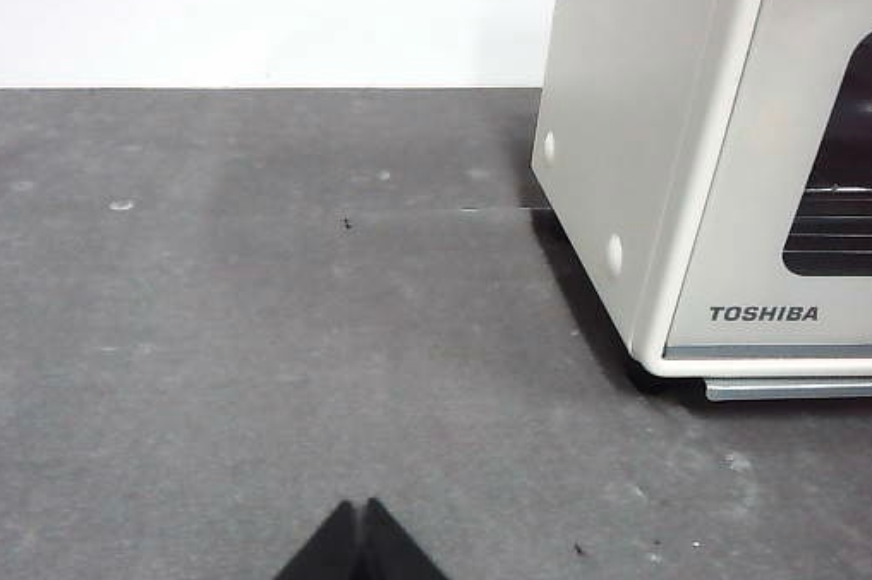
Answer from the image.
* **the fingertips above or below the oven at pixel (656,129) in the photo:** below
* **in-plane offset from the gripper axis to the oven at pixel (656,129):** 10.5 centimeters to the right; 4.1 centimeters up
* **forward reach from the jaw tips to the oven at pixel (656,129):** 18.6 centimeters
